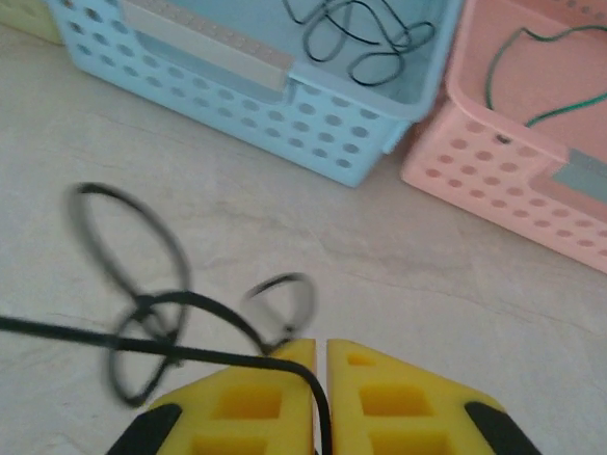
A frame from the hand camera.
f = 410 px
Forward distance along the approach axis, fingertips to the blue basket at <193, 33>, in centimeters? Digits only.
12.2
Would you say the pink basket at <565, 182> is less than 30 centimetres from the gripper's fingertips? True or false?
true
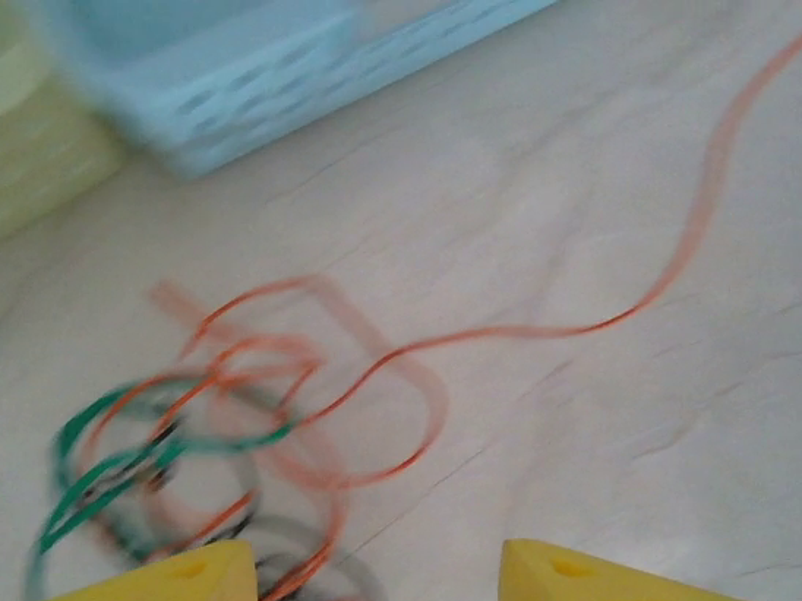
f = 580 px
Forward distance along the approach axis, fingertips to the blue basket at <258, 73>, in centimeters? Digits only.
10.7
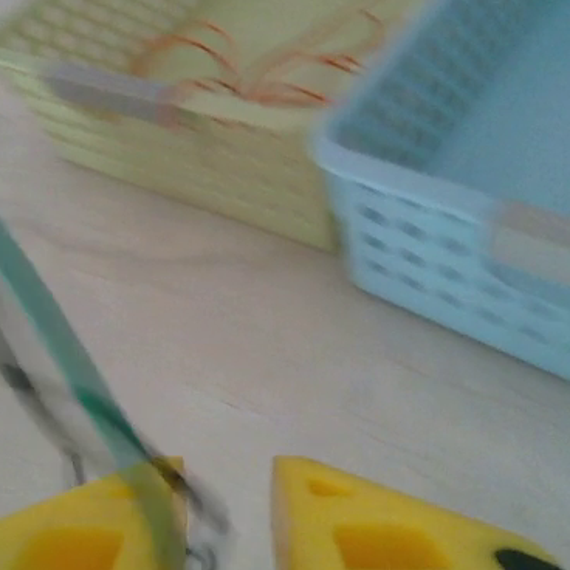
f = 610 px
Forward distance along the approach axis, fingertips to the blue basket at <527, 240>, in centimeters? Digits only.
7.6
